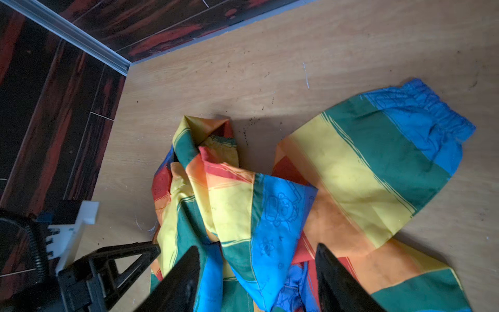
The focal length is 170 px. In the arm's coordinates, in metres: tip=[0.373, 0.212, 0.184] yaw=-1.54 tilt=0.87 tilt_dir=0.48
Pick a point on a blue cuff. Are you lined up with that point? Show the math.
Blue cuff: pixel (421, 113)
Where the gripper would land if lowered straight down: (299, 233)
Offset right in the image ≈ 0.146 m
Offset up in the image ≈ 0.131 m
Image right, in the arm's axes = (cos(yaw), sin(yaw)) = (cos(-1.54), sin(-1.54)) = (0.031, -1.000)
Image up, in the arm's axes = (-sin(yaw), cos(yaw)) = (1.000, 0.031)
Move = offset right · image right + offset up · image up = 0.146 · (0.031, -1.000) + 0.131 · (1.000, 0.031) = (0.136, -0.142) m
Goal = tip + move = (0.373, 0.212) + (0.136, -0.142) = (0.509, 0.070) m
Length of the move = √(0.136² + (-0.142)²) = 0.197 m
Lined up (within 0.02 m)? 0.197 ≥ 0.02, so no
